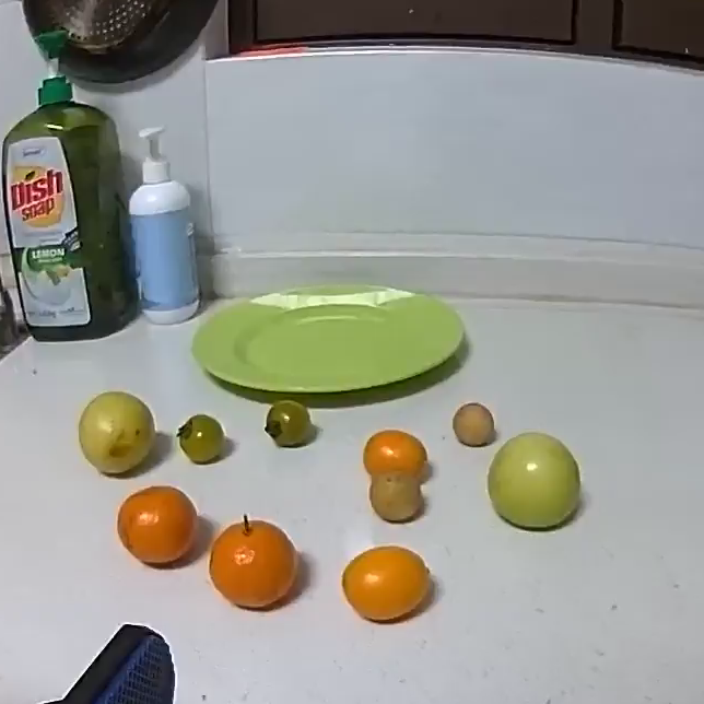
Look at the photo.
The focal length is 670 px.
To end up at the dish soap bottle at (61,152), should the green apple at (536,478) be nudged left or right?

left

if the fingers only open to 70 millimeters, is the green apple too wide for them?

No

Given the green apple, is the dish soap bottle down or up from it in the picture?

up

